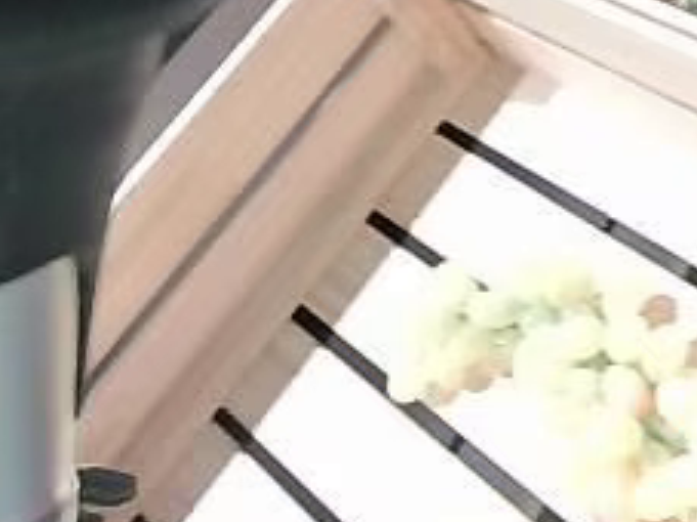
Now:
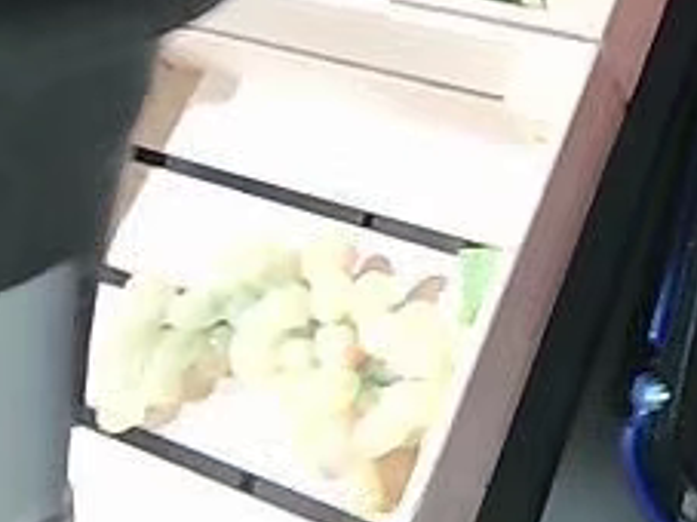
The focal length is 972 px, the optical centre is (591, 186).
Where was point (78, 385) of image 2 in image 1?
on the gripper
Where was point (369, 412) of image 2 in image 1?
[649, 473]
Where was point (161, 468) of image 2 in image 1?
[433, 449]
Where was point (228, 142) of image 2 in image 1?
[551, 155]
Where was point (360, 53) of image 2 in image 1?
out of view
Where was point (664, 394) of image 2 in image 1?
out of view
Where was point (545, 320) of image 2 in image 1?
out of view
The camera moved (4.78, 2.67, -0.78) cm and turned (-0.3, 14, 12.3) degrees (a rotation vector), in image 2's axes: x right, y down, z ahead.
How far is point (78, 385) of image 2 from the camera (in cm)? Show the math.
Same point in image 1: it moves with the camera, so can't triangulate
Estimated depth ≈ 7.5 cm
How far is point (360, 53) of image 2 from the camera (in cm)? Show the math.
Same point in image 1: out of view, so can't triangulate
Estimated depth ≈ 52.0 cm
